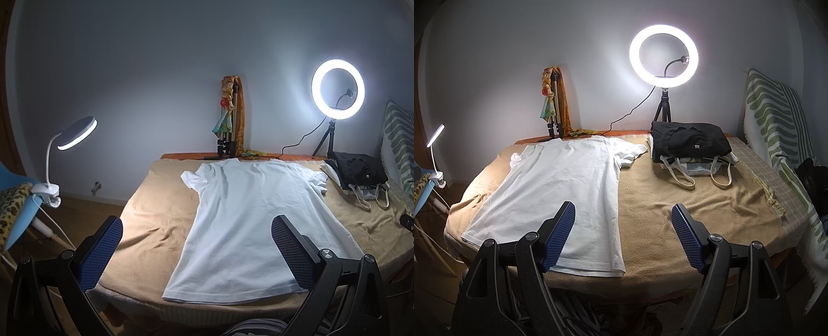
Estimate the extra distance from the camera to the spot at pixel 257,109 compared with the white T-shirt @ 255,221.
1: 277 mm
2: 183 mm
Answer: 1: 277 mm
Compute the depth of the spot at pixel 306,171 in camera coordinates.
1: 575 mm
2: 346 mm
Answer: 1: 575 mm
the spot at pixel 101,201 vs the spot at pixel 309,109, which is further away
1: the spot at pixel 101,201
2: the spot at pixel 309,109
Answer: 1: the spot at pixel 101,201
Determine whether the spot at pixel 181,149 or the spot at pixel 281,81 is closer to the camera.
1: the spot at pixel 181,149
2: the spot at pixel 281,81
Answer: 2: the spot at pixel 281,81
what is distance of the spot at pixel 64,65 to the camera
1: 959 mm
2: 315 mm
3: 550 mm
Answer: 3: 550 mm
Estimate the real-world distance between the white T-shirt @ 255,221 and the spot at pixel 306,171.
1: 768 mm
2: 516 mm
3: 346 mm
Answer: 3: 346 mm
Kindly provide the distance between the spot at pixel 281,81 and the spot at pixel 257,109.
1: 152 mm
2: 81 mm
3: 285 mm
Answer: 1: 152 mm
